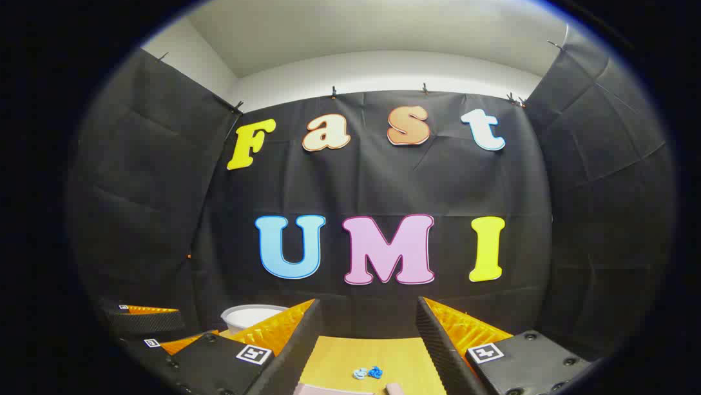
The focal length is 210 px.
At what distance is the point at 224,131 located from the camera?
90.4 centimetres

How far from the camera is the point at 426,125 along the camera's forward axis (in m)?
0.83

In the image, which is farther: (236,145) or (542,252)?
(236,145)

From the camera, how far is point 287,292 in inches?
29.40

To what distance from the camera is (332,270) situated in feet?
2.44

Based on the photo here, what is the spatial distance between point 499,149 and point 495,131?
12.0 centimetres

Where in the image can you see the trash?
(376,372)

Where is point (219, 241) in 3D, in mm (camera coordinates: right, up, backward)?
(-649, -228, -839)

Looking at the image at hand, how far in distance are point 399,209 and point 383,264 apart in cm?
24.4

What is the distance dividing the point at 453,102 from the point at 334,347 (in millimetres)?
1382

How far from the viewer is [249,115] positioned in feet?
3.31

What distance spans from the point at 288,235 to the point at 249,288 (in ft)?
1.18

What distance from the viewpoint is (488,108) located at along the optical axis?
812mm

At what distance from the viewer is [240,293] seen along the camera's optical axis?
770mm

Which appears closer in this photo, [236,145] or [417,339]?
[417,339]

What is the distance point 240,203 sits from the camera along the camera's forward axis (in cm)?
86.5

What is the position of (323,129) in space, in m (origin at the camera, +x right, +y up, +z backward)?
(-0.130, 0.355, -0.896)

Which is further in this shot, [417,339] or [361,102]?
[361,102]
